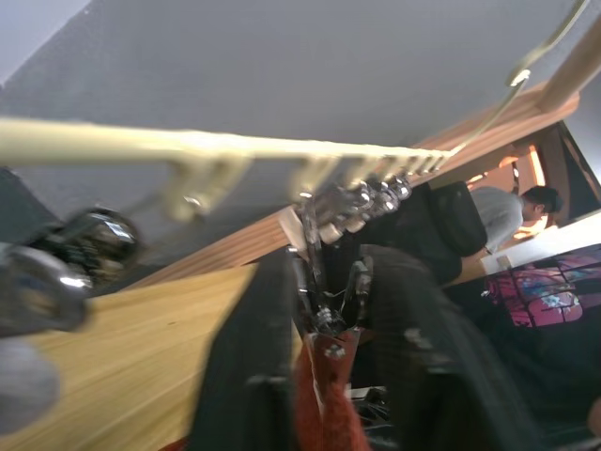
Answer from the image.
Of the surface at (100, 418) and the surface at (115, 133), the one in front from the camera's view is the surface at (115, 133).
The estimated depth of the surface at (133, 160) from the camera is 7.3 cm.
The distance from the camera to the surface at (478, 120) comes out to 40.5 cm.
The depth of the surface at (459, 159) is 41.8 cm.
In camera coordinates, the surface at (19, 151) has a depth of 6.9 cm.
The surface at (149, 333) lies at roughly 33.2 cm from the camera.
